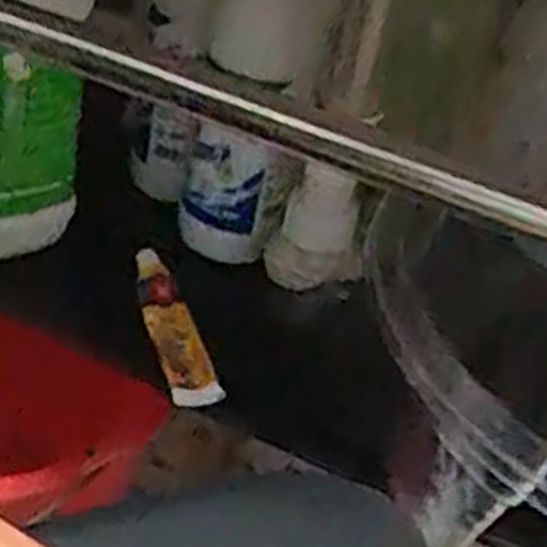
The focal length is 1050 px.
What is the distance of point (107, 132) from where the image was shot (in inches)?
29.08

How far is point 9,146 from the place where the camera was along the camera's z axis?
1.902ft

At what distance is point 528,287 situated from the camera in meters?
0.53

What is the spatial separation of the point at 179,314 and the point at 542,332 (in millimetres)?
210

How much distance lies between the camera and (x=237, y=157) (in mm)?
652

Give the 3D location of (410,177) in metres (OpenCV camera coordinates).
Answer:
(0.047, -0.033, 0.369)

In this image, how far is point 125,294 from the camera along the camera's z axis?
0.64m

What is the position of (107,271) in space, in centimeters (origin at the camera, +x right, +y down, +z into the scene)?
(-10.4, -0.1, 65.7)

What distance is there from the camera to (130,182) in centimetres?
75.1

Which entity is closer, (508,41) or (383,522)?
(383,522)

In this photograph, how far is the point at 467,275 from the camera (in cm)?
54.3

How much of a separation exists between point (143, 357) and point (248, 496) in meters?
0.20

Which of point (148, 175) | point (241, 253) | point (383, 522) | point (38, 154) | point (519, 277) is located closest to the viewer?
point (383, 522)

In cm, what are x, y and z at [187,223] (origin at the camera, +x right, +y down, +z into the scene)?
(-5.5, -3.2, 67.7)

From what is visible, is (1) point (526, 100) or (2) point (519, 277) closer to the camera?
(2) point (519, 277)

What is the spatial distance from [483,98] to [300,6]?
0.21 m

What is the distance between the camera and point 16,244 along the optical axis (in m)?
0.63

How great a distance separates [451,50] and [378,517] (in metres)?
0.45

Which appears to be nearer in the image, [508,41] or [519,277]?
[519,277]

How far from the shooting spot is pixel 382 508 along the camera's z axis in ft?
1.33

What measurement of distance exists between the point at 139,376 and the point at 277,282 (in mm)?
117

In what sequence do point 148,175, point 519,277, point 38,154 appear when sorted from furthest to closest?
point 148,175, point 38,154, point 519,277

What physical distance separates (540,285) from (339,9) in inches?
8.16
